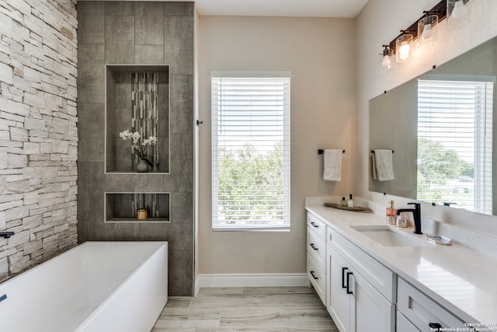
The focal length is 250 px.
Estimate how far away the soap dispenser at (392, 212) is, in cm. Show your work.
Endpoints: (390, 200), (392, 225)
True span ≈ 18.6 cm
Span in the image = √((392 - 390)² + (225 - 200)²) = 25 px
Distance = focal length · true span / span in the image = 250 · 18.6 / 25 = 186.0 cm
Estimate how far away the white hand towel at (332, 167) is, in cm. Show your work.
Endpoints: (333, 149), (332, 181)
True span ≈ 33.6 cm
Span in the image = √((333 - 332)² + (181 - 149)²) = 32 px
Distance = focal length · true span / span in the image = 250 · 33.6 / 32 = 262.5 cm
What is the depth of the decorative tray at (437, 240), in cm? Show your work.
Endpoints: (426, 238), (452, 241)
True span ≈ 14.9 cm
Span in the image = √((452 - 426)² + (241 - 238)²) = 26 px
Distance = focal length · true span / span in the image = 250 · 14.9 / 26 = 143.3 cm
